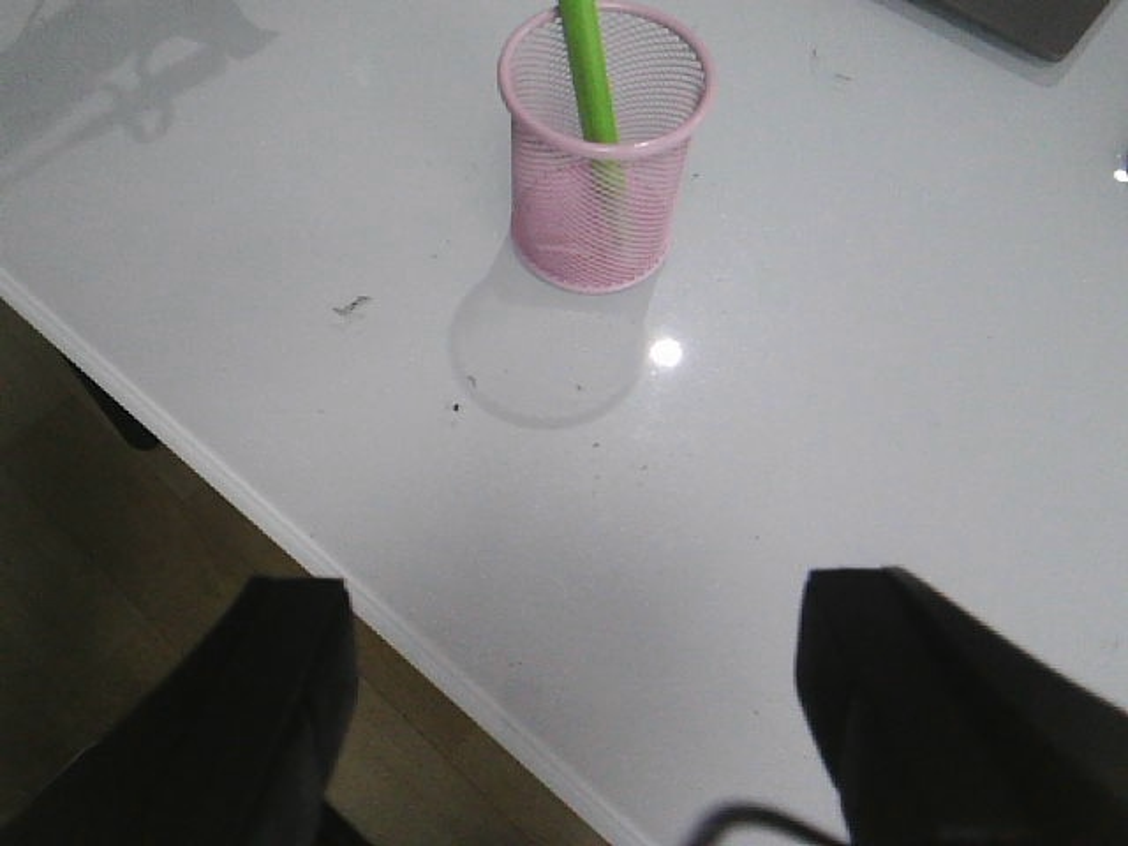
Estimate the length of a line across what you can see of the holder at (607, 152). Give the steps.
Physical span ≈ 7.2 cm
Edge pixels: (512, 147), (688, 147)
Span in pixels = 688 − 512 = 176 px
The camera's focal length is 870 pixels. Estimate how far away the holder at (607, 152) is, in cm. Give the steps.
Depth = focal length × physical span ÷ span in pixels = 870 × 7.2 ÷ 176 = 35.6 cm
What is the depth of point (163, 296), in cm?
41.4
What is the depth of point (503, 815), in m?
1.05
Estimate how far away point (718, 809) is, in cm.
32.0
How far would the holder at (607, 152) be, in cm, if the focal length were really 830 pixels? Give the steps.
Depth = focal length × physical span ÷ span in pixels = 830 × 7.2 ÷ 176 = 34.0 cm
